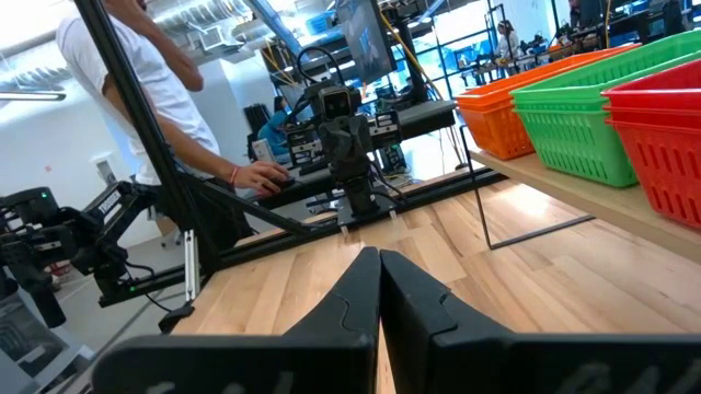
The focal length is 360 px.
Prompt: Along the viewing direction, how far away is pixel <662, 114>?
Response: 155 millimeters

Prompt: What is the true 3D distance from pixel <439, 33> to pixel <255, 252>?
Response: 4062 millimeters

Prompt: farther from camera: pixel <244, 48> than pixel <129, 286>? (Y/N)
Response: Y

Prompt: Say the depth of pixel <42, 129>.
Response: 4598 millimeters

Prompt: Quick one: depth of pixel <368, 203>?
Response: 765 millimeters

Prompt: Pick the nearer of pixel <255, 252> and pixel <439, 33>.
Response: pixel <255, 252>

